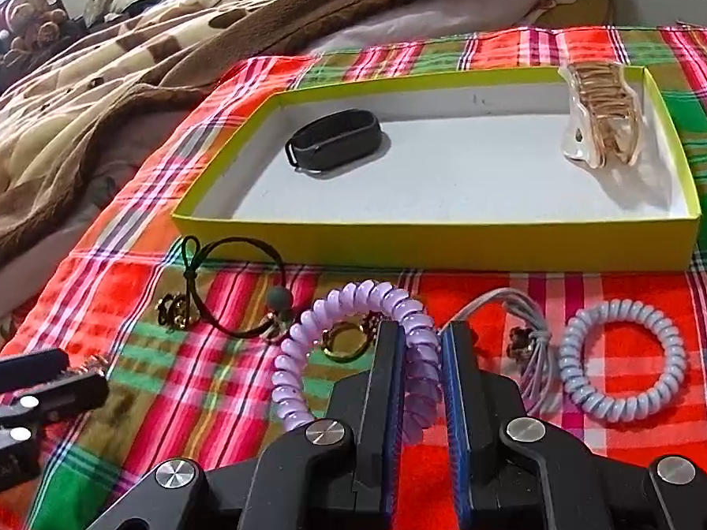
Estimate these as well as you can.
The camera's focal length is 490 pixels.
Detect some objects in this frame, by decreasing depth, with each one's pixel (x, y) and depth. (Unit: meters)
- black wristband: [334, 140], 0.304 m
- yellow and white box: [470, 170], 0.285 m
- black hair tie: [174, 311], 0.232 m
- beige hair claw clip: [605, 125], 0.226 m

